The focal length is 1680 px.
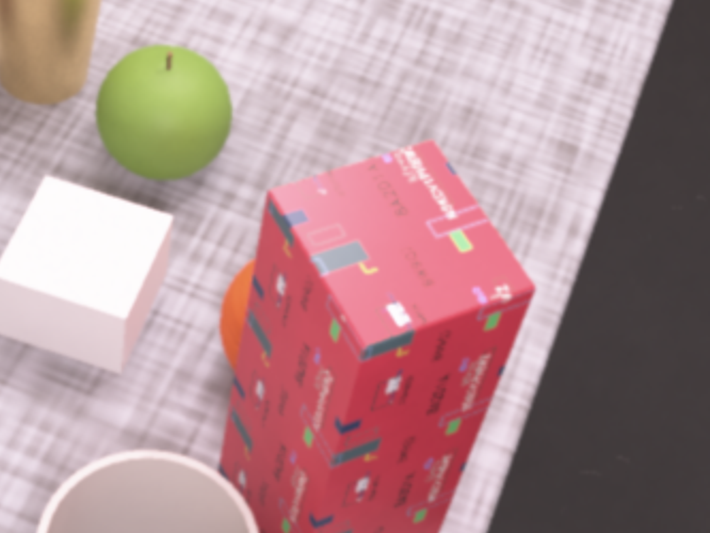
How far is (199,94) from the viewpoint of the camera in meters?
0.790

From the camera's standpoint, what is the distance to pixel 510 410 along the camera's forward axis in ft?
2.551

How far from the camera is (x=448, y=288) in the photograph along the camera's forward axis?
555 millimetres

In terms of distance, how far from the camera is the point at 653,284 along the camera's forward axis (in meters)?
1.714

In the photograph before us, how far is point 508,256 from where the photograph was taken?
56.8cm
